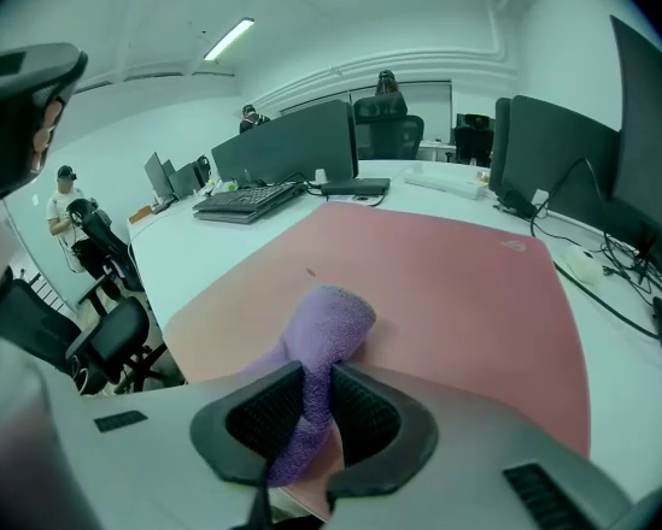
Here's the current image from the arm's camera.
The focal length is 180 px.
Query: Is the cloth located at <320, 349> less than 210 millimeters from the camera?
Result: yes
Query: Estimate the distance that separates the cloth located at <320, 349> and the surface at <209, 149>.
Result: 4669 millimeters
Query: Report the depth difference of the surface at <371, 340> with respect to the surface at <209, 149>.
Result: -2910 millimeters
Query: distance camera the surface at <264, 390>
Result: 66 millimeters
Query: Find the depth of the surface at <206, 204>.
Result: 535 millimeters
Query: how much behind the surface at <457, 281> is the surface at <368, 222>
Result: 134 millimeters
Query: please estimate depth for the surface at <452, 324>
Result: 147 millimeters
